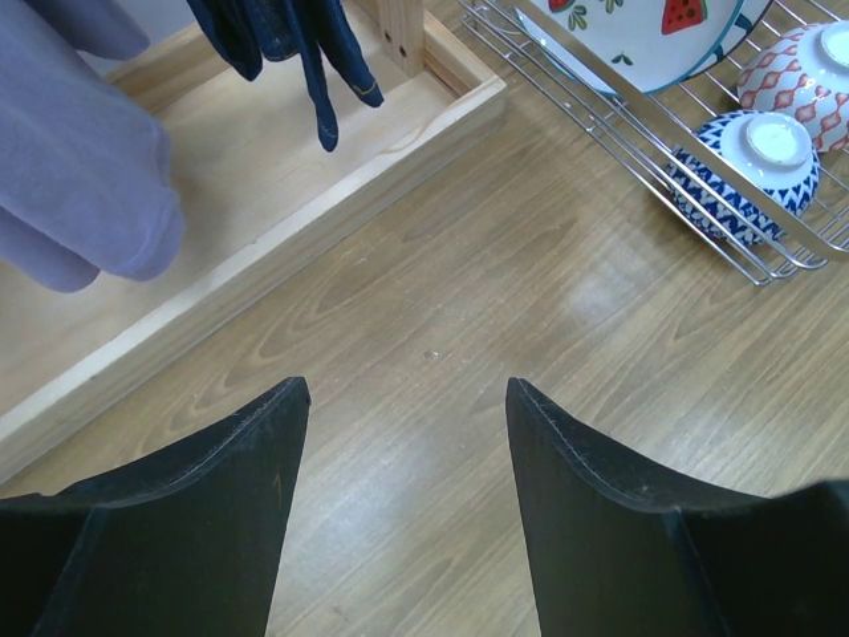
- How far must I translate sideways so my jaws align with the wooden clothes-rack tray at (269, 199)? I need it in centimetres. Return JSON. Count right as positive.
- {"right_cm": -13.4}
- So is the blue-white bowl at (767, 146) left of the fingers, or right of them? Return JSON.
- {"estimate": "right"}
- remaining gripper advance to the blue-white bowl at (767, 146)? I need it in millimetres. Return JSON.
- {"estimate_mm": 265}
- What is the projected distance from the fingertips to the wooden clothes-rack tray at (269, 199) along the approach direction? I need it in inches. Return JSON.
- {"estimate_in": 11.8}
